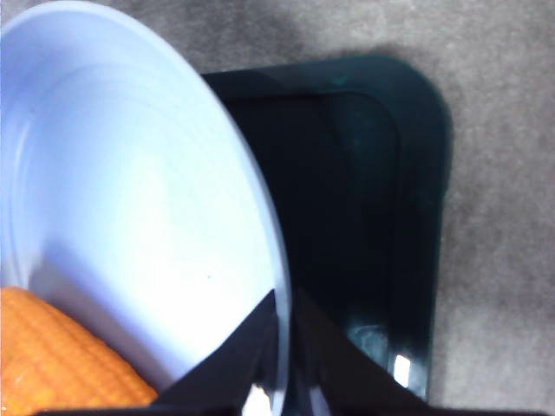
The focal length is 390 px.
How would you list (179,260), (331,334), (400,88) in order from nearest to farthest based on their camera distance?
(331,334) < (400,88) < (179,260)

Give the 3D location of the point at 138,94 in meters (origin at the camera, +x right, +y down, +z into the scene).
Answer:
(-0.052, -0.040, 0.140)

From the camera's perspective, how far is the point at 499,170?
4.11 inches

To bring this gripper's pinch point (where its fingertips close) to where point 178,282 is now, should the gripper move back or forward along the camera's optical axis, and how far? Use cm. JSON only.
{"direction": "forward", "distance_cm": 2.7}

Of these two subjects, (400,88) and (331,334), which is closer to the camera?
(331,334)

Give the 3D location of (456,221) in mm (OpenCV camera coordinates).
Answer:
(49, 4, 111)

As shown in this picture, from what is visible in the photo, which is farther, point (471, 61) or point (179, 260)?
point (179, 260)

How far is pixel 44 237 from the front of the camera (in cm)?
18.2

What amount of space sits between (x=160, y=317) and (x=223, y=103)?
0.087 m

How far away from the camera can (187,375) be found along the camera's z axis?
0.243 feet

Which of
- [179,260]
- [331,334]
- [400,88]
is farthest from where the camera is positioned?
[179,260]

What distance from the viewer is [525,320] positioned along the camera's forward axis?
0.104 metres

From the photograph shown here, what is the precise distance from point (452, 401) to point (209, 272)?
8.8 cm

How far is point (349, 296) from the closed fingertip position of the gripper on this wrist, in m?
0.021

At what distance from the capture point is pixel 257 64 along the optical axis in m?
0.140

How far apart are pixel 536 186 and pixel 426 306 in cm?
4.4

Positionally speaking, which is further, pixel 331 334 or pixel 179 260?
pixel 179 260

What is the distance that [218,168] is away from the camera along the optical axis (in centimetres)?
13.1

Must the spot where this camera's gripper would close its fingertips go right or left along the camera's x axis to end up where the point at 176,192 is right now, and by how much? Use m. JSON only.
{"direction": "left", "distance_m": 0.041}

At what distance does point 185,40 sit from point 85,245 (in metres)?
0.097

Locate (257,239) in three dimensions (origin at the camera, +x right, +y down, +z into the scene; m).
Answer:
(-0.009, 0.011, 0.128)

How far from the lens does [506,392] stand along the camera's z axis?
0.355 feet

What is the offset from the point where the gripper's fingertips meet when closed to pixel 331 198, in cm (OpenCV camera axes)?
(1.5, -3.3, 0.5)

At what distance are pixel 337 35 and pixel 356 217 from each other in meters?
0.058

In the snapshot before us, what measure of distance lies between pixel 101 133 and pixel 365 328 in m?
0.122

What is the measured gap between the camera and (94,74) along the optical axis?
0.474 feet

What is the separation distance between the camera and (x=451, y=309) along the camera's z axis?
0.373 ft
